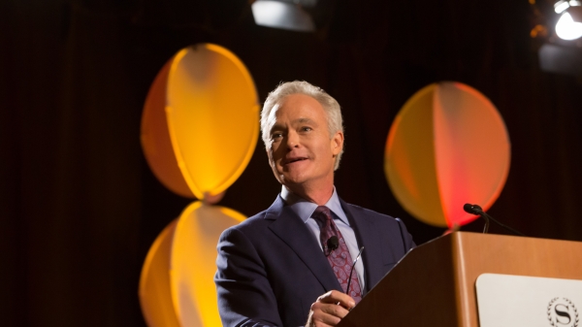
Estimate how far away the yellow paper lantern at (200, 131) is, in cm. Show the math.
Opposite edges: (201, 43), (201, 199)
Actual size parallel to the image plane ≈ 37.5 cm
Apparent size = 199 - 43 = 156 px
Focal length ≈ 2100 px
Distance from the camera = focal length × actual size / apparent size = 2100 × 37.5 / 156 = 504.8 cm
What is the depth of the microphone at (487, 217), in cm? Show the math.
Opposite edges: (469, 203), (519, 235)
Actual size parallel to the image plane ≈ 11.2 cm
Apparent size = √((519 - 469)² + (235 - 203)²) = 59 px
Distance from the camera = focal length × actual size / apparent size = 2100 × 11.2 / 59 = 398.6 cm
